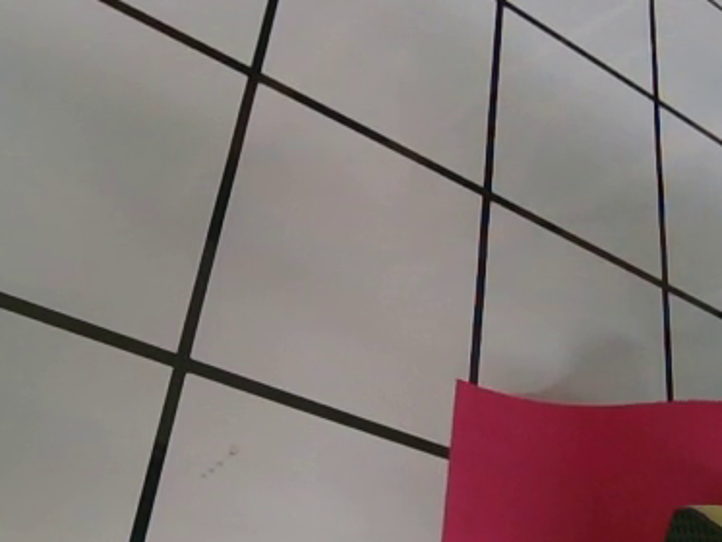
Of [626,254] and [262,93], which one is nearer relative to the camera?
[262,93]

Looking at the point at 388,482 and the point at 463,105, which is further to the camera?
the point at 463,105

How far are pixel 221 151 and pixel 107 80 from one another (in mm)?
39

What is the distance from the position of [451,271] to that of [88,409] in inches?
5.31

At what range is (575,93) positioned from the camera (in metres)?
0.35

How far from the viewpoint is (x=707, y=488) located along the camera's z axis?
0.26 metres

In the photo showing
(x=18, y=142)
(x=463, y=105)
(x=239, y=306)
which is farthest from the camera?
(x=463, y=105)

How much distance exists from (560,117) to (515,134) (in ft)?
0.11

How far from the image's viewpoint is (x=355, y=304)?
24.1 centimetres

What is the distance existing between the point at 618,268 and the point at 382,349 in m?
0.13

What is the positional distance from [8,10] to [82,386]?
108 mm

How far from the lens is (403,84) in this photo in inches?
11.25

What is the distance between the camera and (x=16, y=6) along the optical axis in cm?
20.6

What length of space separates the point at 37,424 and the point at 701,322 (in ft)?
0.92

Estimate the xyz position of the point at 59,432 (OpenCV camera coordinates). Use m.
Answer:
(-0.073, 0.039, 0.178)

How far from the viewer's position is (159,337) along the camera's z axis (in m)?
0.20

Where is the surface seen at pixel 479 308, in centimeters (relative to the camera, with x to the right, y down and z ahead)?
(4.0, 1.3, 27.2)

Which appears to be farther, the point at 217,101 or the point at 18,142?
the point at 217,101

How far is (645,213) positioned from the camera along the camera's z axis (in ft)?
1.14

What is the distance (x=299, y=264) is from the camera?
234 mm

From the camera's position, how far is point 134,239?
205 millimetres

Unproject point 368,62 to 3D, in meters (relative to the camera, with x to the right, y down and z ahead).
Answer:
(0.002, -0.076, 0.279)

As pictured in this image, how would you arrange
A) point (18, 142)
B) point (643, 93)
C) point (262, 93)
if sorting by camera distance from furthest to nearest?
point (643, 93), point (262, 93), point (18, 142)
